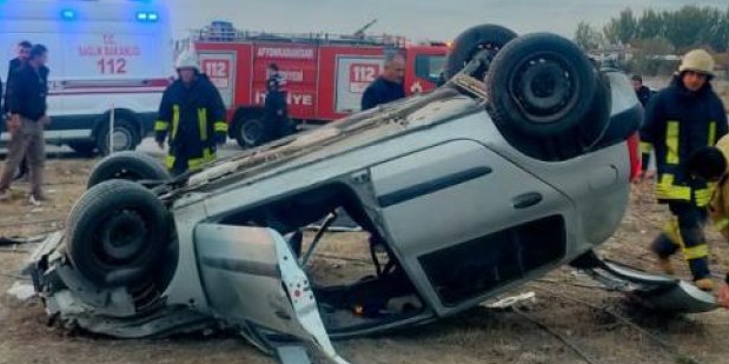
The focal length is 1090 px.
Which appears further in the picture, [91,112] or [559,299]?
[91,112]

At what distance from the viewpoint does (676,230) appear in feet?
22.5

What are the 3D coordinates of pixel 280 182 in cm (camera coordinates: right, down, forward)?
(-44, 0, 574)

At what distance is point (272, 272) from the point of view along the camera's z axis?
523cm

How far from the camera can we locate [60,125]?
15.5 m

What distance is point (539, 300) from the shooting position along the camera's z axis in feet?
23.9

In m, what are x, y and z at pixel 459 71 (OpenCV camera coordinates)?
(0.62, -0.73, 7.12)

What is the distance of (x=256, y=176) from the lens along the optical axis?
5.82 metres

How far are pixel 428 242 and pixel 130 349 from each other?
1.65m

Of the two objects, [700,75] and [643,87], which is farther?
[643,87]

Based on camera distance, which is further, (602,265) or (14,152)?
(14,152)

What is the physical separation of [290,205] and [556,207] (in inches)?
56.5

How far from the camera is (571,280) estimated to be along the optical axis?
25.8 ft

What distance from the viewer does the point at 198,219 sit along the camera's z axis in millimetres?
5751

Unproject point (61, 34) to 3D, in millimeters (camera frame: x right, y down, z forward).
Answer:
(-4328, -2099, 15241)

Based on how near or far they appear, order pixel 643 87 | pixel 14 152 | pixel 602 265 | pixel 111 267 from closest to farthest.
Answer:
pixel 111 267
pixel 602 265
pixel 14 152
pixel 643 87

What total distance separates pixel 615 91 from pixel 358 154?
1.53m

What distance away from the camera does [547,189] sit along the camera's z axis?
19.4ft

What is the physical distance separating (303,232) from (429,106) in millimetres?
1578

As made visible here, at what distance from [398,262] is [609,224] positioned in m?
1.25

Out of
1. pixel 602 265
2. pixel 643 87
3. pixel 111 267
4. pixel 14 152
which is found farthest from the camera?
pixel 643 87

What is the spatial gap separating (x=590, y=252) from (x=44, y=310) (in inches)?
126

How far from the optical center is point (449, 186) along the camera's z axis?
5.74 m
